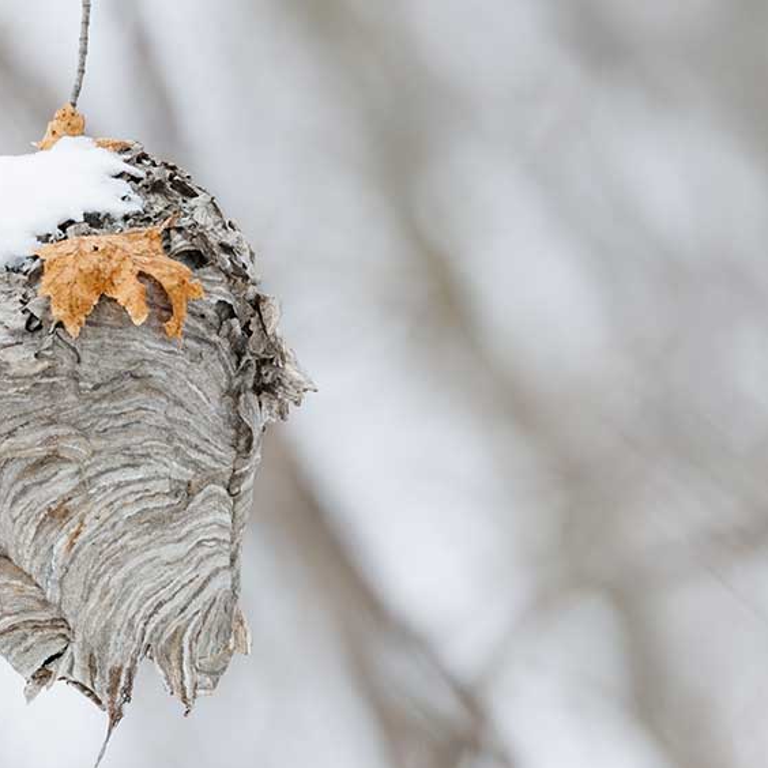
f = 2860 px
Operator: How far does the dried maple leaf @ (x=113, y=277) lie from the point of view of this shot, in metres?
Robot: Maybe 1.419 metres.
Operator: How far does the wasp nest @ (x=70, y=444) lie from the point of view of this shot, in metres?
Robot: Maybe 1.454 metres.
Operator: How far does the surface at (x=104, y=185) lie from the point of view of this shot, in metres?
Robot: Maybe 1.477 metres.
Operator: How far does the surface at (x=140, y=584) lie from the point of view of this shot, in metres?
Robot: Maybe 1.448 metres.
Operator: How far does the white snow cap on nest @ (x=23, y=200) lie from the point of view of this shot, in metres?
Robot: Maybe 1.456 metres.
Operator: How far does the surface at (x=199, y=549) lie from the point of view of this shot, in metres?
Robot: Maybe 1.478 metres.
